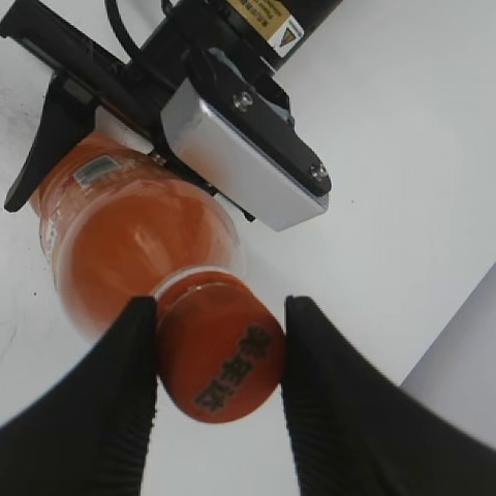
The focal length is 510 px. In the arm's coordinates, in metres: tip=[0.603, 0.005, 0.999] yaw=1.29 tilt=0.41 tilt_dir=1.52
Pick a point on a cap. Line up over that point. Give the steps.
Cap: pixel (222, 360)
Going straight down, the gripper lands at: (222, 336)
Offset right in the picture: about -0.006 m
Offset up in the picture: about 0.002 m
Picture right, in the arm's axes = (cos(yaw), sin(yaw)) = (cos(1.29), sin(1.29)) = (0.277, 0.961)
Picture up, in the arm's axes = (-sin(yaw), cos(yaw)) = (-0.961, 0.277)
Move = offset right * picture right + offset up * picture up = -0.006 * (0.277, 0.961) + 0.002 * (-0.961, 0.277) = (-0.004, -0.005) m
Goal = tip + move = (0.603, 0.005) + (-0.004, -0.005) = (0.599, 0.000) m
Length of the move = sqrt((-0.004)^2 + (-0.005)^2) = 0.006 m
Lined up before moving (within 0.02 m)? 0.006 < 0.02, so yes
